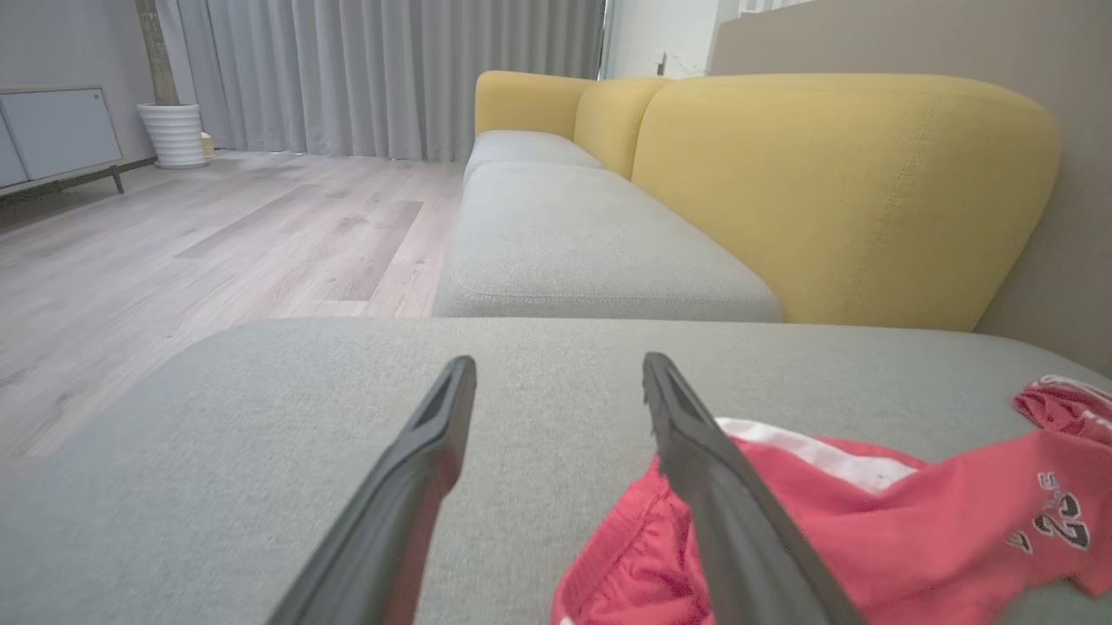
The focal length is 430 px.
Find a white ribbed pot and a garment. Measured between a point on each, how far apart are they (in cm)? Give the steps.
White ribbed pot: at (171, 122), depth ≈ 248.6 cm
Garment: at (936, 536), depth ≈ 20.6 cm
Difference in the image plane ≈ 290.8 cm
Depth difference = 248.6 - 20.6 = 228.0 cm
Distance = √(difference in the image plane² + depth difference²) = √(290.8² + 228.0²) = 369.5 cm
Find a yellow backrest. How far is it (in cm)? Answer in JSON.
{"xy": [863, 179], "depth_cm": 60.0}
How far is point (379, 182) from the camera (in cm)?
266.7
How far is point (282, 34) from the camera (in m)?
2.97
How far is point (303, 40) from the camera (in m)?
3.00
